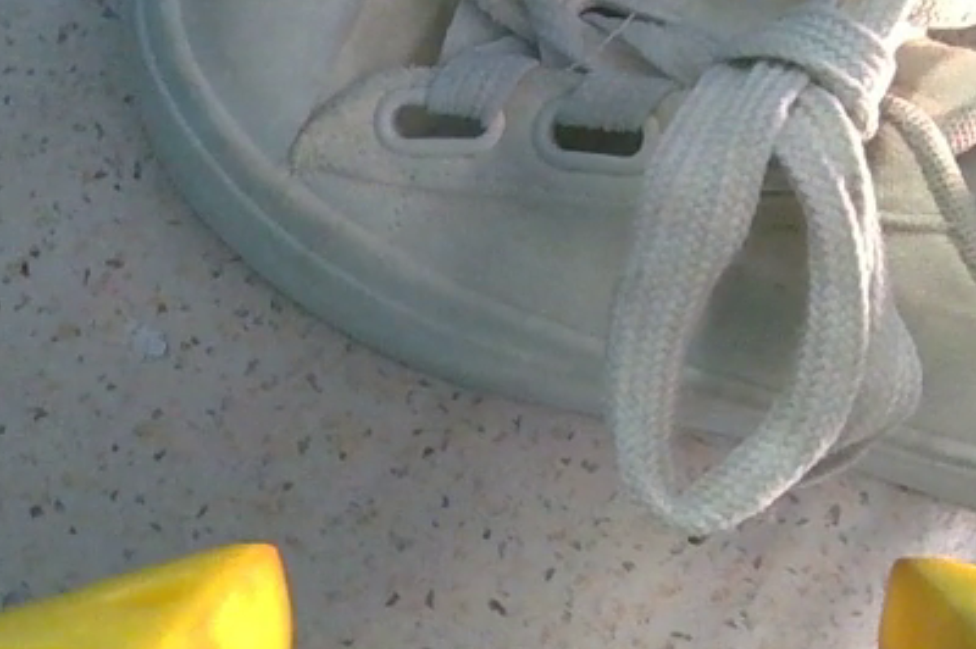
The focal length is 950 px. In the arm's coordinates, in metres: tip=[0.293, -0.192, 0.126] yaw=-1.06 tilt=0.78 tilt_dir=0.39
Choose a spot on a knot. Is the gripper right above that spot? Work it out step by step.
Knot: at (828, 69)
Spot straight below the gripper: (523, 578)
Error right in the image ≈ 0.036 m
Error up in the image ≈ 0.071 m
Image right, in the arm's axes = (cos(yaw), sin(yaw)) = (cos(-1.06), sin(-1.06)) = (0.489, -0.872)
Image up, in the arm's axes = (-sin(yaw), cos(yaw)) = (0.872, 0.489)
Move = error right · image right + error up · image up = 0.036 · (0.489, -0.872) + 0.071 · (0.872, 0.489) = (0.080, 0.003) m
Goal = tip + move = (0.293, -0.192) + (0.080, 0.003) = (0.373, -0.189) m
Length of the move = √(0.080² + 0.003²) = 0.080 m
Lined up (within 0.02 m)? 0.080 ≥ 0.02, so no
